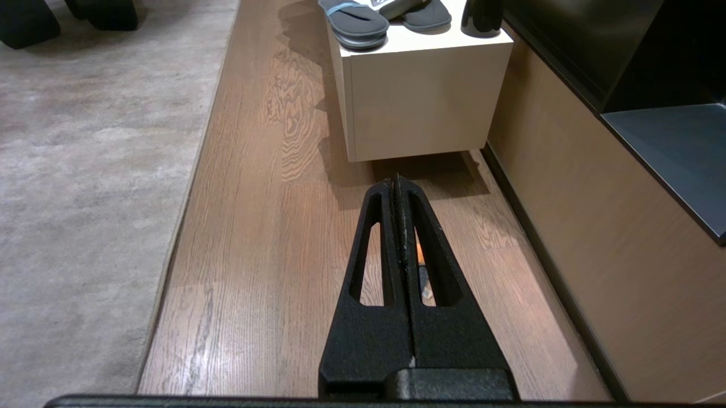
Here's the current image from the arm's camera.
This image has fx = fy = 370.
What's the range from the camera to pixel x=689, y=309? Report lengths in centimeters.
50.0
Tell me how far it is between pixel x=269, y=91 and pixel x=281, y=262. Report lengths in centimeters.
78.8
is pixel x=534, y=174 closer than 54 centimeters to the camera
no
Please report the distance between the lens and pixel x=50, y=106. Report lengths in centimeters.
135.7
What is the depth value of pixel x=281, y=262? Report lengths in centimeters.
88.9
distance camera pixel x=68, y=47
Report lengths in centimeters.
168.2
